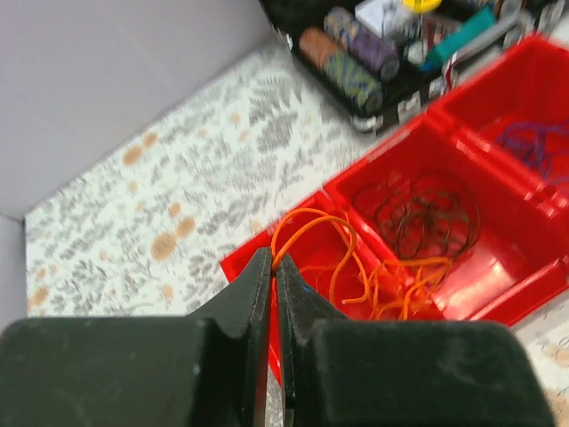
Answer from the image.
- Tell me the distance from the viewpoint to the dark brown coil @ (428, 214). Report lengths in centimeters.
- It's roughly 35.0cm from the lens.
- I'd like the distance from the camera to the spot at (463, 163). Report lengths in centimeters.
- The depth is 30.0cm.
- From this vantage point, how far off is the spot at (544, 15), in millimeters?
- Looks like 375mm.
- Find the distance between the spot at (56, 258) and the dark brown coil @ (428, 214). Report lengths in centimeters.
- It comes to 54.3cm.
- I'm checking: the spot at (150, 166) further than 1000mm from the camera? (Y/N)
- N
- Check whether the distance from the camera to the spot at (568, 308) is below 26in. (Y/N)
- Y
